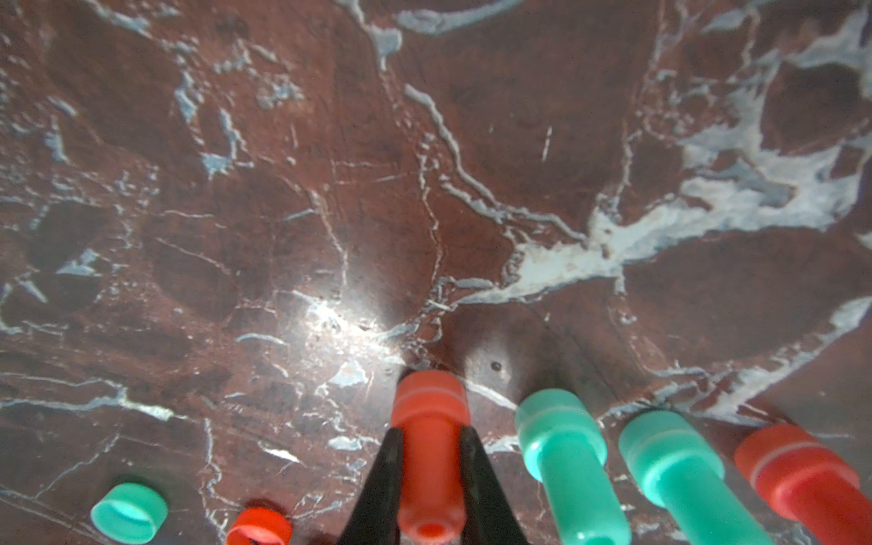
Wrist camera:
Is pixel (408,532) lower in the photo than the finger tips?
Yes.
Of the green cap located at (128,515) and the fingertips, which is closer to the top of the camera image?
The fingertips.
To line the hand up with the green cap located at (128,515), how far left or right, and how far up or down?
Left: 132mm, down: 62mm.
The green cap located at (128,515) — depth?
About 133mm.
